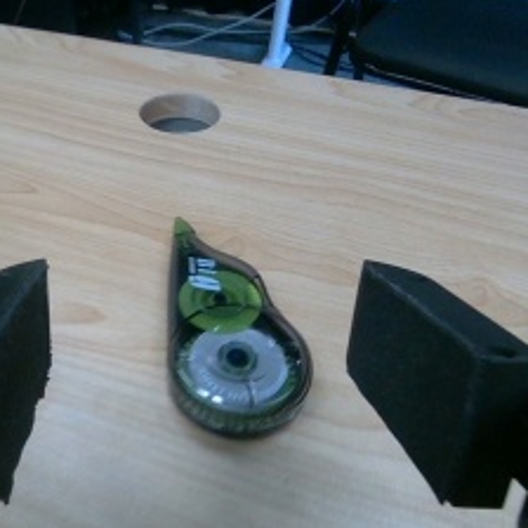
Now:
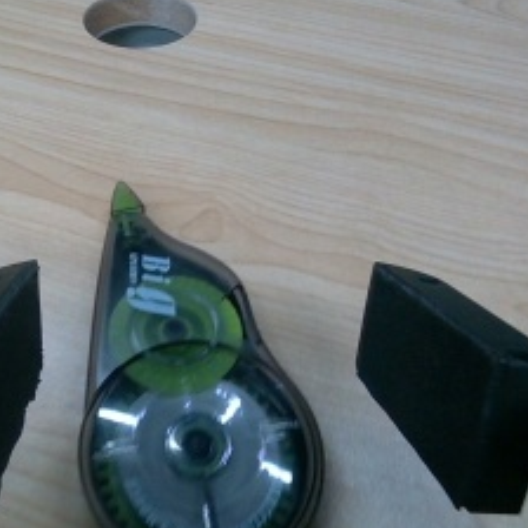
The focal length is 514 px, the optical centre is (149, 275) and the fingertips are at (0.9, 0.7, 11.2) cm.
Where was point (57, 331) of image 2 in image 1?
[143, 307]
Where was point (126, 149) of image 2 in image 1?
[176, 199]
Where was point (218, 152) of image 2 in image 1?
[239, 201]
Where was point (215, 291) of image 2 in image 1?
[243, 279]
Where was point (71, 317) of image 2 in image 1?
[150, 298]
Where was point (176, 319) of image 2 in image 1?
[220, 292]
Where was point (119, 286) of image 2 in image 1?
[183, 275]
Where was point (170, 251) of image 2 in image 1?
[213, 257]
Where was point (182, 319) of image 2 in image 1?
[224, 293]
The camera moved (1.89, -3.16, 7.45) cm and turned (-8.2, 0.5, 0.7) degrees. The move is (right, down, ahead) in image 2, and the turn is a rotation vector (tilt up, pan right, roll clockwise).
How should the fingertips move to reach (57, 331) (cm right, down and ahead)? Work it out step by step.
Same point in image 1: (143, 307)
Lens distortion: small
Corrected for the turn = (143, 307) rotated by (8.2, -0.5, -0.7) degrees = (138, 233)
Parallax in y = 233 - 331 = -98 px
Pixels from centre = 233 - 275 = -42 px
Depth = (focal length * move down - pixels from centre * move ahead) / parallax = (514 * (-3.16) - (-42) * 7.45) / (-98) = (-1624.24 - (-312.9)) / (-98) = -1311.34 / (-98) = 13.4 cm
Right of the camera = (x - centre x) * depth / focal length = (57 - 149) * 13.4 / 514 = -2.4 cm
Down from the camera = (y - centre y) * depth / focal length = (331 - 275) * 13.4 / 514 = 1.5 cm
Offset = (right, down, depth) - fingertips = (-2.4, 1.5, 13.4) - (0.9, 0.7, 11.2) = (-3.3, 0.8, 2.2) cm
Between the fingers? no
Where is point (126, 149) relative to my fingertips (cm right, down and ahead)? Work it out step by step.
Same point in image 1: (176, 199)
Lens distortion: small
Corrected for the turn = (176, 199) rotated by (8.2, -0.5, -0.7) degrees = (171, 121)
Parallax in x = 171 - 126 = 45 px
Pixels from centre = 171 - 149 = 22 px
Depth = (focal length * move right - pixels from centre * move ahead) / parallax = (514 * 1.89 - 22 * 7.45) / 45 = (971.46 - 163.9) / 45 = 807.56 / 45 = 17.9 cm
Right of the camera = (x - centre x) * depth / focal length = (126 - 149) * 17.9 / 514 = -0.8 cm
Down from the camera = (y - centre y) * depth / focal length = (149 - 275) * 17.9 / 514 = -4.4 cm
Offset = (right, down, depth) - fingertips = (-0.8, -4.4, 17.9) - (0.9, 0.7, 11.2) = (-1.7, -5.1, 6.7) cm
Between the fingers? no
